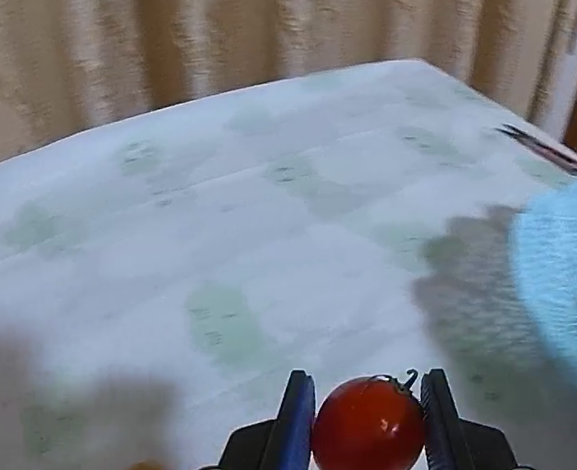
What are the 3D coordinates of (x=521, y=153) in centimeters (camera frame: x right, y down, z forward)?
(22.5, -8.2, 45.3)

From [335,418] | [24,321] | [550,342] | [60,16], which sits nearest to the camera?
[335,418]

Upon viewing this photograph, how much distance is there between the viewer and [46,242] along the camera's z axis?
1.206ft

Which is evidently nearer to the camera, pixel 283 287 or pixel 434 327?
pixel 434 327

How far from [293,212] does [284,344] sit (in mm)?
121

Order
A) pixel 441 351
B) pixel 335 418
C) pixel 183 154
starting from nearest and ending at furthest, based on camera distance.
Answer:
pixel 335 418 < pixel 441 351 < pixel 183 154

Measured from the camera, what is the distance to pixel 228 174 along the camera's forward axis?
1.388 ft

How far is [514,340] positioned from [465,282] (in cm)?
5.5

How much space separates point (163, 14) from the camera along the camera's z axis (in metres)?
0.608

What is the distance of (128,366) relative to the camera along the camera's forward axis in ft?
0.934

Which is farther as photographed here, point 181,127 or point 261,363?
point 181,127

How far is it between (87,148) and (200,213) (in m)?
0.143

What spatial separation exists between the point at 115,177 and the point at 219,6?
401mm

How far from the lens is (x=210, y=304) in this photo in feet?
1.048

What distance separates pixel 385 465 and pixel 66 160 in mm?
410

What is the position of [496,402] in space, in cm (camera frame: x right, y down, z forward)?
(11.5, 9.5, 25.5)

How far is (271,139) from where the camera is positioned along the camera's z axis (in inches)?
18.25

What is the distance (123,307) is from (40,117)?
0.439 m

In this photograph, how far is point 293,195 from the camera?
0.402 meters

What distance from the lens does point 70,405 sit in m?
0.264

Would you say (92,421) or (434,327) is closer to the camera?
(92,421)

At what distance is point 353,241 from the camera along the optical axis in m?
0.360

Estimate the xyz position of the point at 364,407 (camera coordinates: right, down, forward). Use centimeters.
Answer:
(1.7, 3.9, 11.1)
